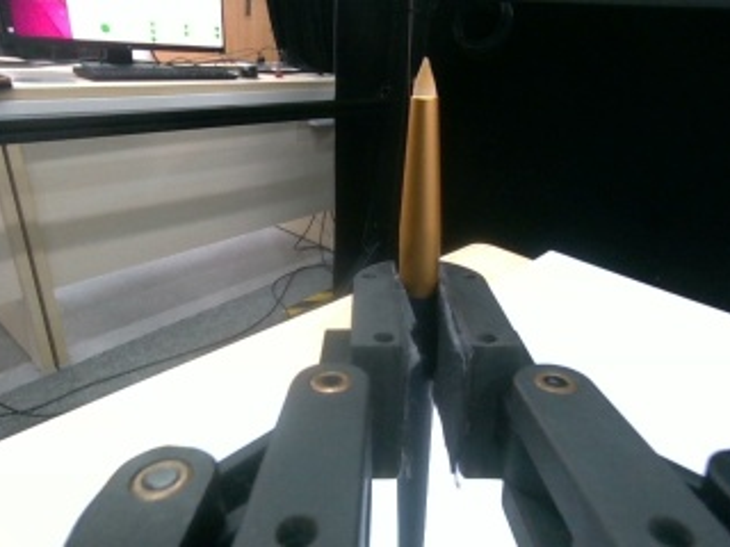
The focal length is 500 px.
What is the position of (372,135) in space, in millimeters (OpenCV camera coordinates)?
(23, -396, 1418)

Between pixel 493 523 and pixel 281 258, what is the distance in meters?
1.89

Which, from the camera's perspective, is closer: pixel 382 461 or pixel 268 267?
pixel 382 461

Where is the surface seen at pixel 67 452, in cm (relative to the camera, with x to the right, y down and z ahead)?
(-18.6, 11.2, 30.8)

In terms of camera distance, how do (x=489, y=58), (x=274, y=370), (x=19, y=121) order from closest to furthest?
(x=274, y=370) → (x=19, y=121) → (x=489, y=58)

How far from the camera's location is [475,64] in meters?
1.42

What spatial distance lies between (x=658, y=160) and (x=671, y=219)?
140 mm

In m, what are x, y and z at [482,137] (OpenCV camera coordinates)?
(0.346, -0.400, 1.453)

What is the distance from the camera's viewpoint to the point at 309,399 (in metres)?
0.06

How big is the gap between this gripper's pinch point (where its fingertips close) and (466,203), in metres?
1.50

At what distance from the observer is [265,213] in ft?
5.85

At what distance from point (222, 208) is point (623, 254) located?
1.19 metres

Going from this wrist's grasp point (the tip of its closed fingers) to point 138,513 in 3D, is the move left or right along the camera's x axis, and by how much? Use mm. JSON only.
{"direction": "left", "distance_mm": 33}

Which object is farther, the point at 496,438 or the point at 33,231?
the point at 33,231

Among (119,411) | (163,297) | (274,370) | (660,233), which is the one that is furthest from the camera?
(163,297)

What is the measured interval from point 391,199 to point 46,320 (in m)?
1.01

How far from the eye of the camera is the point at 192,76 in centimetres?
148.0

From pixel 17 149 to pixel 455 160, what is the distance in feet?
3.79

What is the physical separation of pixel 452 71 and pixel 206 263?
1.16 metres

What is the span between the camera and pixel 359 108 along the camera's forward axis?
51.77 inches

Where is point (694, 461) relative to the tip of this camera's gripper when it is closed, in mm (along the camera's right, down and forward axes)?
(208, 117, 209)

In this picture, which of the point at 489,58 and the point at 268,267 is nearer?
the point at 489,58

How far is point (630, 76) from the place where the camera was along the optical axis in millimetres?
1119

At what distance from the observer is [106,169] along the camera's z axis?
4.228 feet

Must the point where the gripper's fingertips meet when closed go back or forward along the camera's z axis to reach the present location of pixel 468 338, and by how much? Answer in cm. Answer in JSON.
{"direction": "back", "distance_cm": 3.9}

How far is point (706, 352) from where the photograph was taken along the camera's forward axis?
0.45m

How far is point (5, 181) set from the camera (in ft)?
3.65
